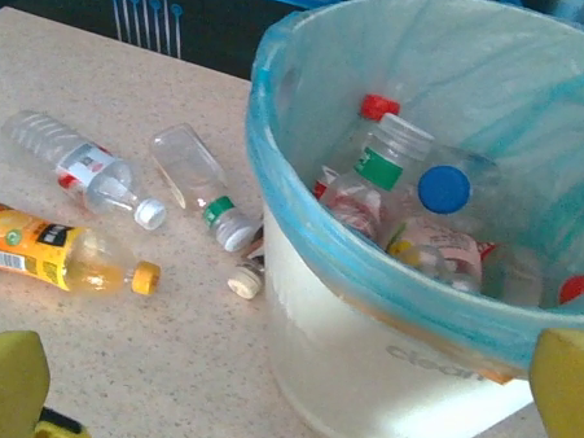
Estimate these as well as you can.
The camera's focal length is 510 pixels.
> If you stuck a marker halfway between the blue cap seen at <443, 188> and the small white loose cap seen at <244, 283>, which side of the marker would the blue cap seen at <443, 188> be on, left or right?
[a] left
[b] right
[b]
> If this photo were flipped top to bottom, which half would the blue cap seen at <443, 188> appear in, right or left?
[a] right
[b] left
[a]
